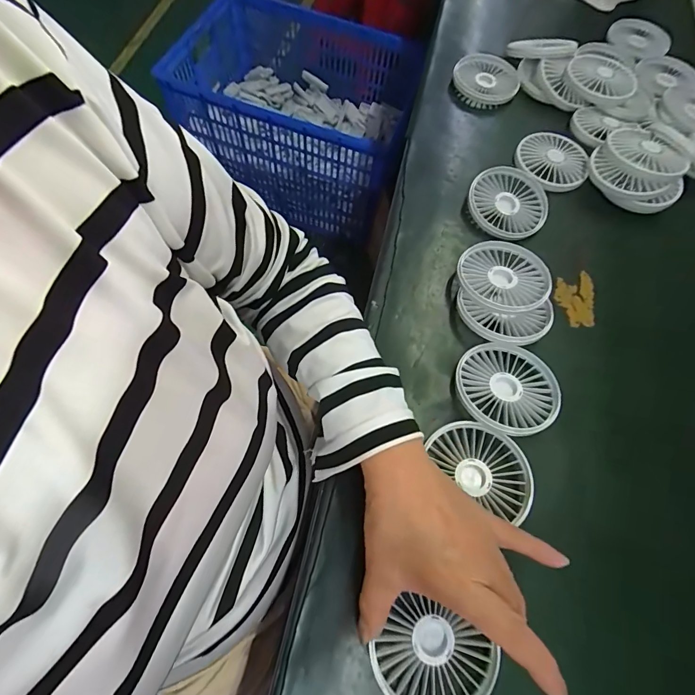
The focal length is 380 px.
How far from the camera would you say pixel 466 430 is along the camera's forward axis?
32.8 cm

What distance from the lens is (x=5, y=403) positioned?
0.13 m

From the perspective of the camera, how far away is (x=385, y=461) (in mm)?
243

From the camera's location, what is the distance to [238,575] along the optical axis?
0.919ft

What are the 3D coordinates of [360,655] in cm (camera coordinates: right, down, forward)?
(0.9, 21.4, 26.2)

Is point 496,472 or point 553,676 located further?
point 496,472

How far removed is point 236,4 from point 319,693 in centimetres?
151.3

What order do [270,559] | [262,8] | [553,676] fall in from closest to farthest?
[553,676] < [270,559] < [262,8]

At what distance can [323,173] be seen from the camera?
1.04m

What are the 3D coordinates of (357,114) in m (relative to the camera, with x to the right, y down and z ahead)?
(0.031, -0.758, 1.225)

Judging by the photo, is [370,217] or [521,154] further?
[370,217]

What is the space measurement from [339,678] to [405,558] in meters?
0.11

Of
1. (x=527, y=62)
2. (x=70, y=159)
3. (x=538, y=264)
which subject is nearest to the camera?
(x=70, y=159)

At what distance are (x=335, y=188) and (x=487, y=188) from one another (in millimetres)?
731

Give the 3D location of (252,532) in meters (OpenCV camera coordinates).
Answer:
(-0.074, 0.142, 0.291)

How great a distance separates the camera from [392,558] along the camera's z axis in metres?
0.24

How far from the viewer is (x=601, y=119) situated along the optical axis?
49.9 centimetres

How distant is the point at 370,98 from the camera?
4.095ft

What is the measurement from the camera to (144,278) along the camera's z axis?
0.598 ft

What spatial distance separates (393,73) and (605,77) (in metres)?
0.82

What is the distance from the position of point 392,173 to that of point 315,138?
21.0cm

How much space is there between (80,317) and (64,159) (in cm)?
6.3

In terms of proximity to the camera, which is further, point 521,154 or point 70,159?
point 521,154
